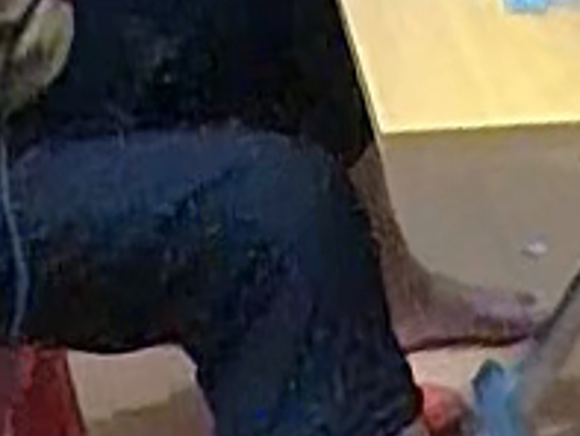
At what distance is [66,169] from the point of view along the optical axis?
1062 millimetres

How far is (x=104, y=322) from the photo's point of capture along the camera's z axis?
4.032ft

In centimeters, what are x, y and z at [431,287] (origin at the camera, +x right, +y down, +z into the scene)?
(13.4, 6.6, 157.4)

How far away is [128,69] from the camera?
1006 mm

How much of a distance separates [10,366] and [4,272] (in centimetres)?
18.6

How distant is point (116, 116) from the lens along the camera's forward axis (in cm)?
103.6

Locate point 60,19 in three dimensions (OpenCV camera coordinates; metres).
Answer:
(-0.138, -0.120, 1.013)

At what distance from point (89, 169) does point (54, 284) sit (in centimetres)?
14.3

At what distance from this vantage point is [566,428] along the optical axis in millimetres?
1460

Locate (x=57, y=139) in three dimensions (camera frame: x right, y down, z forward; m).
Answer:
(-0.144, -0.049, 1.054)

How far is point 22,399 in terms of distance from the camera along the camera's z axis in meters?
1.320

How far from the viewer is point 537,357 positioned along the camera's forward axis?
4.661ft

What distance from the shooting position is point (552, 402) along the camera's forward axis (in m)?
1.444

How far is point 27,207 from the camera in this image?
3.515 feet
